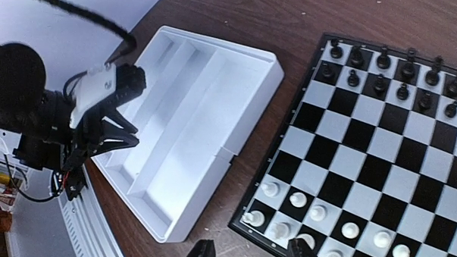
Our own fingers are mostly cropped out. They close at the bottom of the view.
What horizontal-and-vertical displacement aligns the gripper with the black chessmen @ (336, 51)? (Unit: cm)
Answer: 11.1 cm to the right and 3.6 cm up should do it.
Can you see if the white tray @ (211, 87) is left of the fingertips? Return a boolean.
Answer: true
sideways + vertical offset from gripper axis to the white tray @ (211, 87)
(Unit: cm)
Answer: The sideways and vertical offset from the gripper's axis to the white tray @ (211, 87) is 5.7 cm to the left and 3.3 cm down.
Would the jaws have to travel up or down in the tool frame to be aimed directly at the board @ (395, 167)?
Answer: In the gripper's frame, the vertical direction toward the board @ (395, 167) is down.
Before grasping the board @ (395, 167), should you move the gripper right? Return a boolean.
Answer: true
